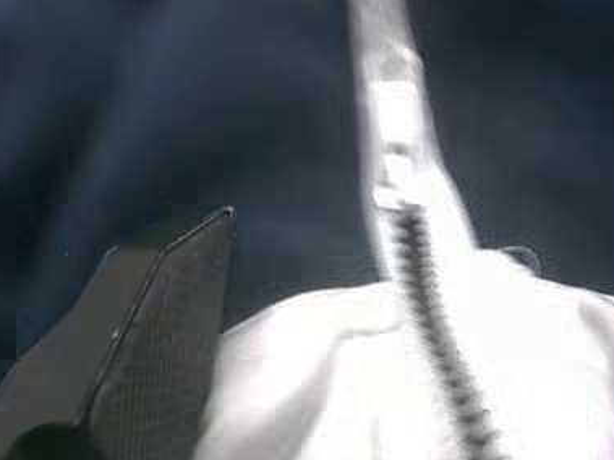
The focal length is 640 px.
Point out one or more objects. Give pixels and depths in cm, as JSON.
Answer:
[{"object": "zipper", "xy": [404, 196], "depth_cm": 11.1}]

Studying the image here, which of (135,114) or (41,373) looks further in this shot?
(135,114)

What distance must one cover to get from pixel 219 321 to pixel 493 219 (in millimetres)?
50

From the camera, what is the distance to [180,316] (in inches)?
3.21

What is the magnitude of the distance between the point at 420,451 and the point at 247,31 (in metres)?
0.080

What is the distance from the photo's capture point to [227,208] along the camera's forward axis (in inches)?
4.12

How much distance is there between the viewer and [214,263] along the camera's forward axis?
3.73 inches

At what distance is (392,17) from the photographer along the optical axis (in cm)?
12.9

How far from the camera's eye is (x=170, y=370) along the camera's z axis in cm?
7.7

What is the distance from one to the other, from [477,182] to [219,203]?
46 mm

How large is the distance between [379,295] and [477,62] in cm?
5.7

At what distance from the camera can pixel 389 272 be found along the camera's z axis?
0.332 feet

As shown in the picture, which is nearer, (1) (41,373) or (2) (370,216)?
(1) (41,373)

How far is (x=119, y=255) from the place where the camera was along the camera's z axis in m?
0.081

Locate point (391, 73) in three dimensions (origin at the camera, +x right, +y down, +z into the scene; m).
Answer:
(0.017, -0.031, 0.124)

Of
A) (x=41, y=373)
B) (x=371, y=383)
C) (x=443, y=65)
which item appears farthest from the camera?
(x=443, y=65)

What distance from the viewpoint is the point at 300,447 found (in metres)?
0.085

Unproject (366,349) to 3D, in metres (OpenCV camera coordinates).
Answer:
(0.009, 0.017, 0.093)
